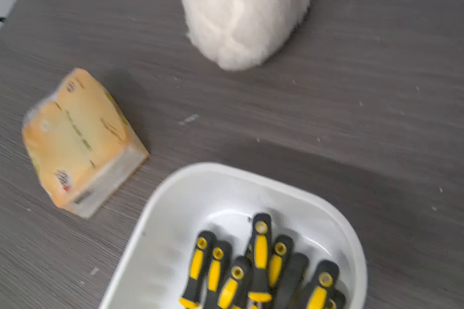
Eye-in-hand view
> For my lab report, what is the width of the yellow tissue pack?
around 107 mm
> Depth of the yellow tissue pack from the viewer?
around 332 mm
